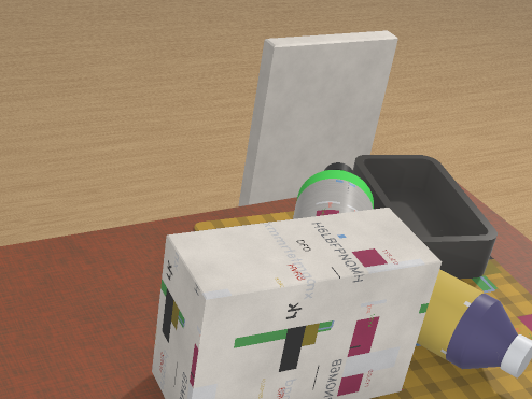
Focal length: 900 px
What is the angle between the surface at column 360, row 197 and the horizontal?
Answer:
33 deg
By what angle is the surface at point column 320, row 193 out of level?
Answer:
28 deg
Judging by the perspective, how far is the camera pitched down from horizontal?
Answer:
31 deg
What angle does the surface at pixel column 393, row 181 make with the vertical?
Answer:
0 deg
